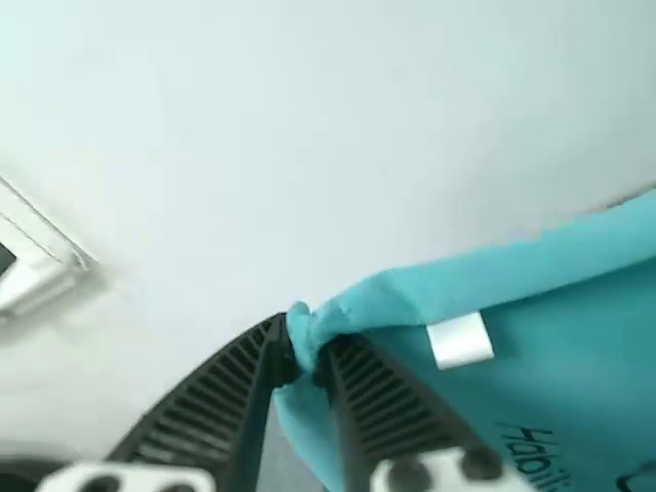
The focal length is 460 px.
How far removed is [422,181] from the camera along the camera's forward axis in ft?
1.727

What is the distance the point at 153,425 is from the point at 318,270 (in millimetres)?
496

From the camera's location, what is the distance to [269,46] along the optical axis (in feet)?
1.417

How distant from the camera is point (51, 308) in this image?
58.3cm

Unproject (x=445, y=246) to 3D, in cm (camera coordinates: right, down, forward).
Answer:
(14.9, -0.1, 57.8)

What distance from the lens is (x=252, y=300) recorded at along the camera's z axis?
1.977 ft

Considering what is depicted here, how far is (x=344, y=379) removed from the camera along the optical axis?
10.7 centimetres

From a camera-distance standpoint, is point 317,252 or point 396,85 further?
point 317,252

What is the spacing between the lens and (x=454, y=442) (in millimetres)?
84

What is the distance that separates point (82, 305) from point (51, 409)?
0.221 meters

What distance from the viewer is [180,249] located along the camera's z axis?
549 mm

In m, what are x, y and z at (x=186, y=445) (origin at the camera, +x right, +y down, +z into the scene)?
(-0.025, 0.036, 0.084)

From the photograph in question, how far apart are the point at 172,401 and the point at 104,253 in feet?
1.661

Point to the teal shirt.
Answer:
(492, 339)

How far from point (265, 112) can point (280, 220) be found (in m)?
0.128

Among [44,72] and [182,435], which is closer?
[182,435]

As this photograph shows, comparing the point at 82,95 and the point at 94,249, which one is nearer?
the point at 82,95

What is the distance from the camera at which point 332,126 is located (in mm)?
482
